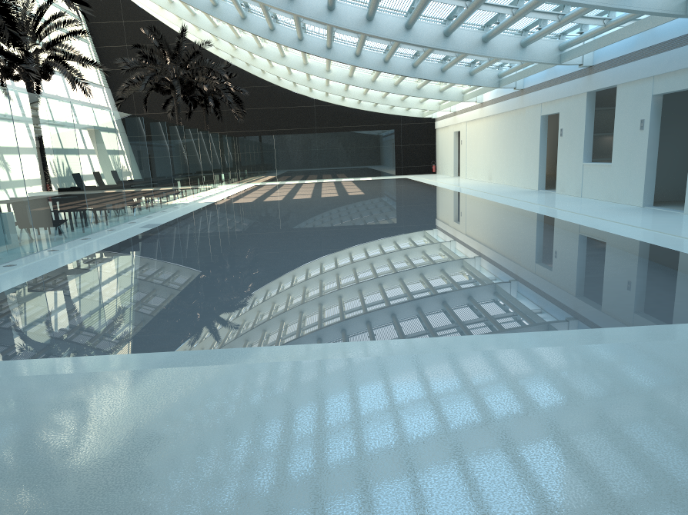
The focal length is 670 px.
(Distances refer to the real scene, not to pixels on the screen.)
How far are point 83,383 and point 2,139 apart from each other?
26.4 ft

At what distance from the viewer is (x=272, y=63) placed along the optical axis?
34161 mm

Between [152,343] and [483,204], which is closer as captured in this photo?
[152,343]

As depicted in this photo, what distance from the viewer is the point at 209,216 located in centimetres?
1856

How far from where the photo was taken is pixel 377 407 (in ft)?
12.2

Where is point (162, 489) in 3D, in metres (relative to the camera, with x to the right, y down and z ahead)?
(-0.80, 1.02, 2.85)

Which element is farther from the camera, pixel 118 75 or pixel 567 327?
pixel 118 75

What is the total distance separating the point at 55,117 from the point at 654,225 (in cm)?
1105

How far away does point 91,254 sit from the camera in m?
11.7

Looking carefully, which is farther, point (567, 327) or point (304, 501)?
point (567, 327)

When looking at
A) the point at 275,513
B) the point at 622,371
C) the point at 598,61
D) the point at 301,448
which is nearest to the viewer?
the point at 275,513

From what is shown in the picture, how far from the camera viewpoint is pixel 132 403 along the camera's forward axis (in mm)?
3967

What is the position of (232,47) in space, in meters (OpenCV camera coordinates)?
(-5.46, -10.10, 34.98)

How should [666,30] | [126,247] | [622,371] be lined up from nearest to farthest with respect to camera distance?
[622,371], [126,247], [666,30]

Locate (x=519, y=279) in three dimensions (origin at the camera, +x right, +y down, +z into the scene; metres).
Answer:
(1.97, 0.25, 7.54)

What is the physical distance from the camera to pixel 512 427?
10.9 feet

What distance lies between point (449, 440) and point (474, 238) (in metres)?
8.29

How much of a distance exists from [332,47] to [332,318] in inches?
736

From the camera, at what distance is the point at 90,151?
49.7 ft

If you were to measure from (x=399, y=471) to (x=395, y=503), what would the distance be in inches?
11.3

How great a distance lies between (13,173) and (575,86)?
14.1m

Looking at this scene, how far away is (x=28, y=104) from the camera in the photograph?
482 inches

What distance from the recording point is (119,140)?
57.1ft
